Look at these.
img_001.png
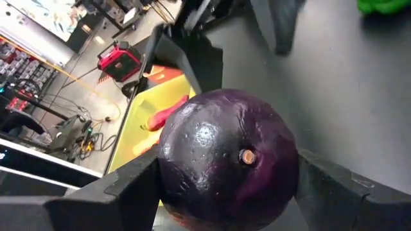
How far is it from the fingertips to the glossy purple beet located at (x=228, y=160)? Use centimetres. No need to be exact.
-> 3 cm.
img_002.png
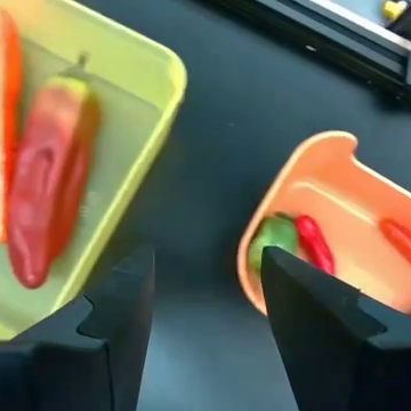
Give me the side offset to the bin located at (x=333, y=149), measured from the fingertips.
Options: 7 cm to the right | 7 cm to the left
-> 7 cm to the right
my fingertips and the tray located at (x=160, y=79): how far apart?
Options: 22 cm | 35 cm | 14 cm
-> 14 cm
